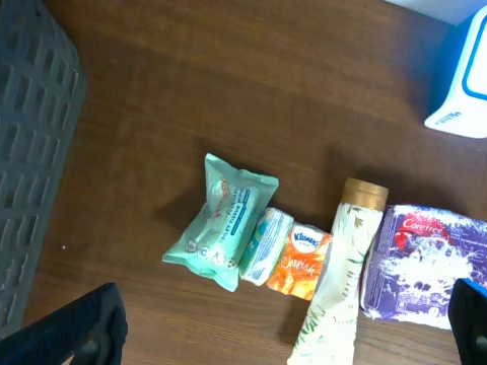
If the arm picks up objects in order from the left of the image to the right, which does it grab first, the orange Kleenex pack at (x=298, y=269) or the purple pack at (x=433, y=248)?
the orange Kleenex pack

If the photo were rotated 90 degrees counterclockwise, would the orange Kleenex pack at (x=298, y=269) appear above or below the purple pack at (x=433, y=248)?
below

